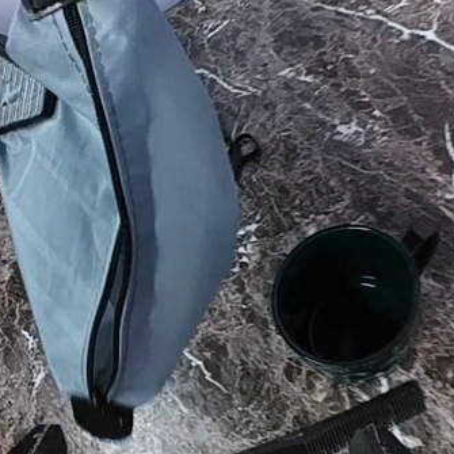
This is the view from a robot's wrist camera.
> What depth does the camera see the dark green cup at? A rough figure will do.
33 cm
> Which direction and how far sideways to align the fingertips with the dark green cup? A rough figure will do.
Right 10 cm
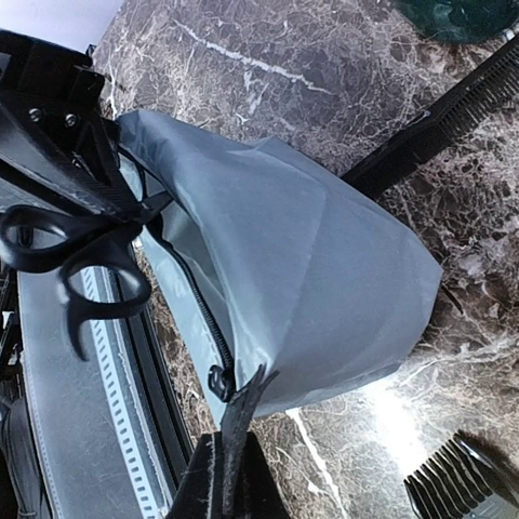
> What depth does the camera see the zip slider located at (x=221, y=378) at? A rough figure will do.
10 cm
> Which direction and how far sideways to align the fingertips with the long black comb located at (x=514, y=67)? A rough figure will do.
Right 14 cm
